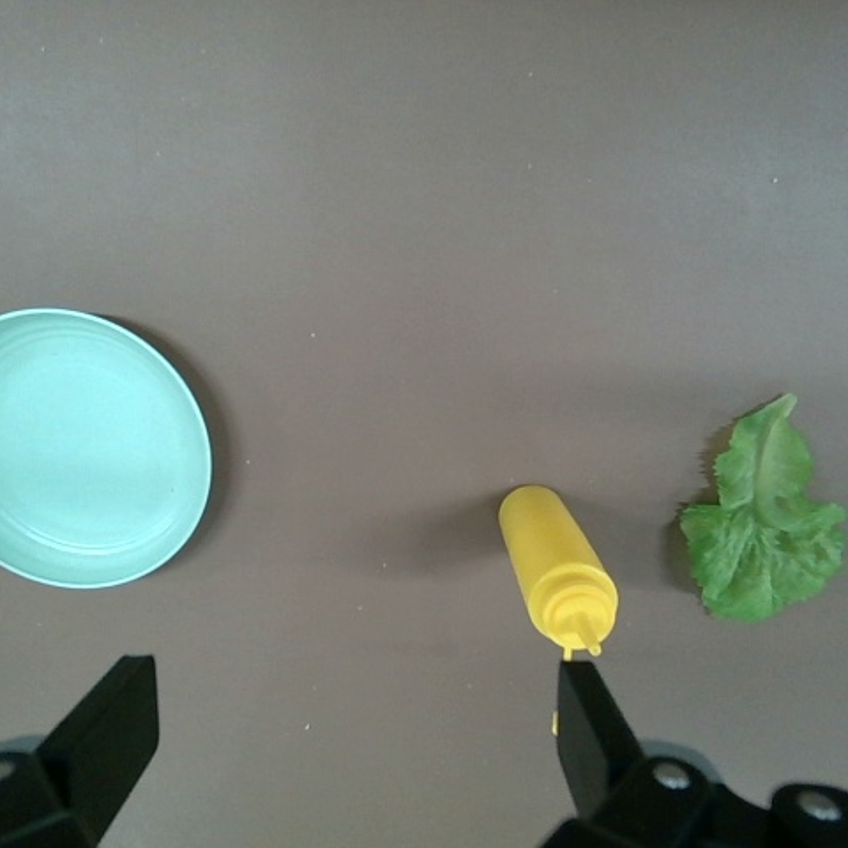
If someone who confuses left with right were asked to point at the object on the right here, which would they point at, the green lettuce leaf at pixel column 764, row 546 or the yellow squeeze bottle at pixel column 567, row 587?
A) the yellow squeeze bottle B) the green lettuce leaf
Answer: A) the yellow squeeze bottle
Does the mint-green plate at pixel column 64, row 449 fall inside the left half of the frame?
A) yes B) no
Answer: A) yes
Which half of a mirrored copy of this photo contains the yellow squeeze bottle at pixel column 567, row 587, left or right?
A) left B) right
Answer: A) left
Going by the picture, should the green lettuce leaf at pixel column 764, row 546 be shifted left or right to make it less off-centre?
A) left B) right
Answer: A) left
